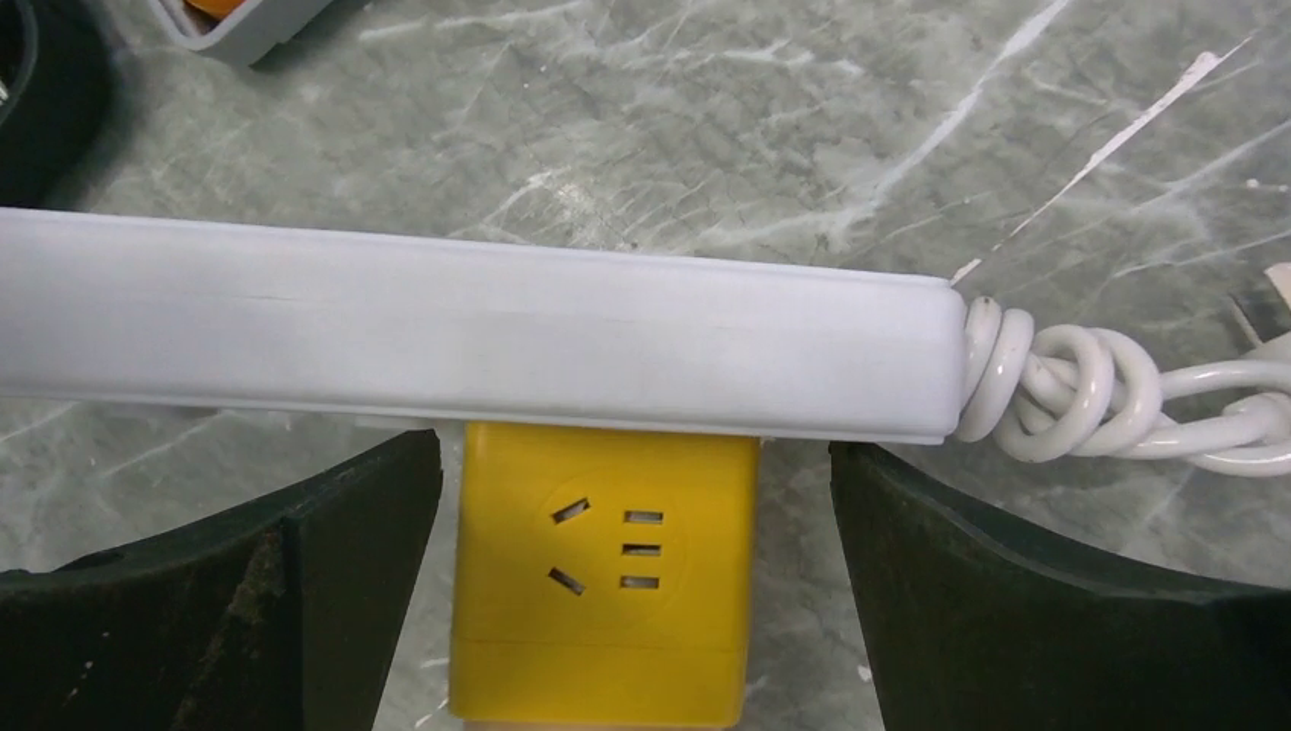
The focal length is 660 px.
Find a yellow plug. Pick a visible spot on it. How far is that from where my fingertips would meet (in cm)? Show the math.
Where the fingertips would meet: at (631, 445), depth ≈ 14.9 cm
Yellow plug: at (606, 611), depth ≈ 12.7 cm
Ahead = object depth − fingertip depth = 12.7 − 14.9 = -2.2 cm
Right of the fingertips ≈ -0.4 cm
Down from the fingertips ≈ 2.9 cm
Distance = √(ahead² + right² + down²) = √((-2.2)² + (-0.4)² + 2.9²) = 3.7 cm
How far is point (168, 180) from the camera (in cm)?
24.1
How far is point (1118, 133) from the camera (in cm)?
18.0
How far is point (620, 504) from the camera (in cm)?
12.6
